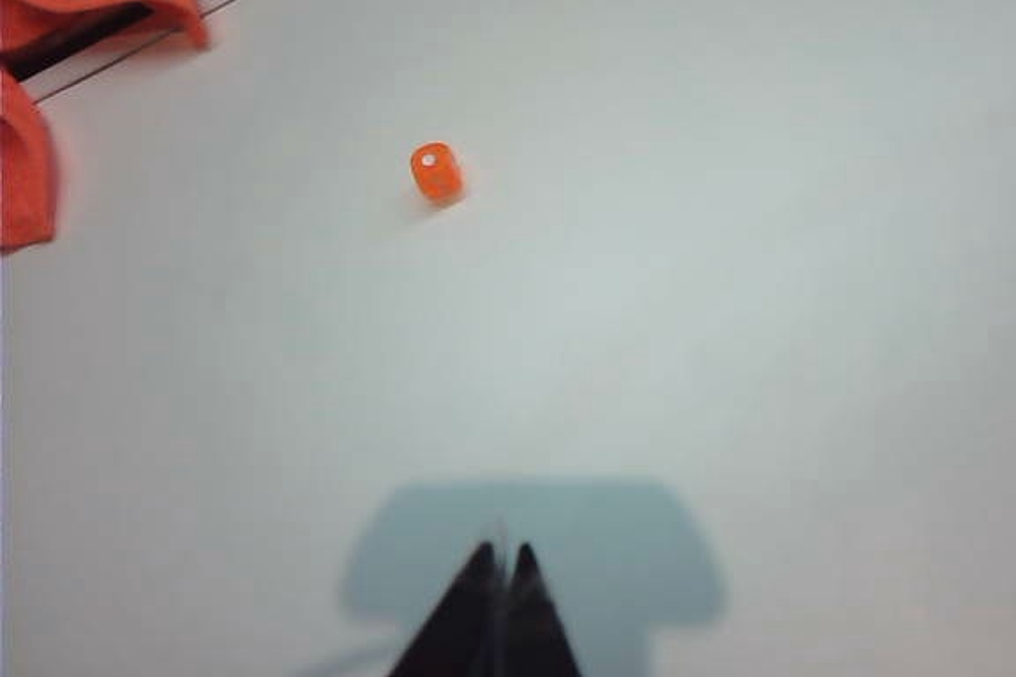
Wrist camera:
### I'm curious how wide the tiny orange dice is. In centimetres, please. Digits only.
1.3

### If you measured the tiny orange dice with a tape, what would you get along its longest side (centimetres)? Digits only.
1.8

